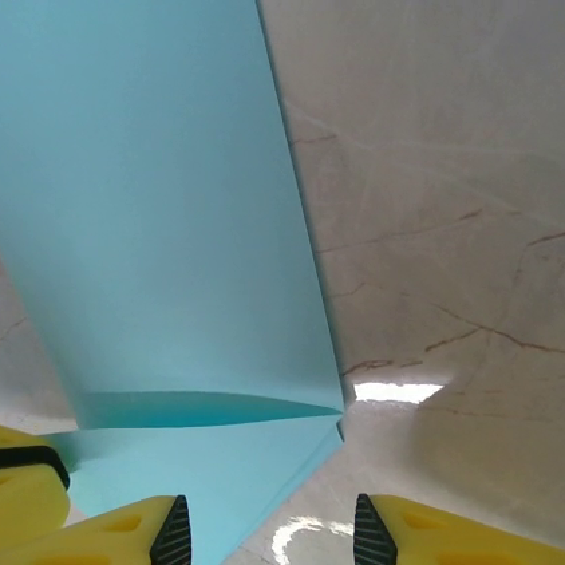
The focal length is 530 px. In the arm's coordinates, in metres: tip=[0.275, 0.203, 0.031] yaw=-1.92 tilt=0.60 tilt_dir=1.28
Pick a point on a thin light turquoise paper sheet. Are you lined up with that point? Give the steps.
Thin light turquoise paper sheet: at (113, 127)
Spot straight below the gripper: (331, 450)
Gap right in the image ≈ -0.051 m
Gap up in the image ≈ 0.060 m
Image right, in the arm's axes = (cos(yaw), sin(yaw)) = (cos(-1.92), sin(-1.92)) = (-0.342, -0.940)
Image up, in the arm's axes = (-sin(yaw), cos(yaw)) = (0.940, -0.342)
Move = gap right · image right + gap up · image up = -0.051 · (-0.342, -0.940) + 0.060 · (0.940, -0.342) = (0.074, 0.027) m
New position = tip + move = (0.275, 0.203) + (0.074, 0.027) = (0.349, 0.230) m
Distance to move = √(0.074² + 0.027²) = 0.079 m
Lined up (within 0.02 m)? 0.079 ≥ 0.02, so no
